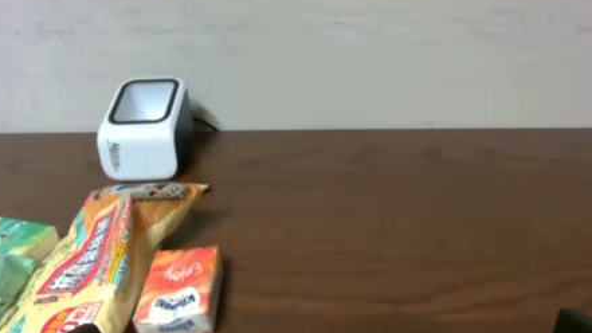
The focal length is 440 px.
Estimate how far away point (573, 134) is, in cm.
56.7
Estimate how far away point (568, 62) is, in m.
0.548
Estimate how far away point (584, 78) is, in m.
0.557
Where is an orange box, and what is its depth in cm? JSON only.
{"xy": [176, 310], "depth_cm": 29.3}
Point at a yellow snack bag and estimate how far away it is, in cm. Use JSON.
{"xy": [83, 288], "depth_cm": 29.8}
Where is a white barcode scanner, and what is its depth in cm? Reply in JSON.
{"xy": [145, 128], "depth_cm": 48.1}
